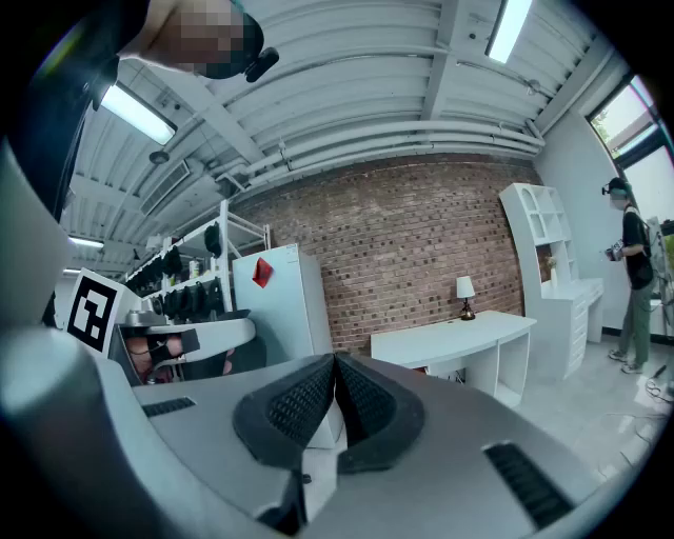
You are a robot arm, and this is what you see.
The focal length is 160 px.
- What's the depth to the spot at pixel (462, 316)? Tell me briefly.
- 1.20 meters, roughly.
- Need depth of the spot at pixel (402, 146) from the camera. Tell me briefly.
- Close to 1.32 meters.
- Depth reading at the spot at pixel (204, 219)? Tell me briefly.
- Looks like 1.88 meters.
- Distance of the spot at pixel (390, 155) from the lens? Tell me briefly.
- Somewhere near 1.48 meters.
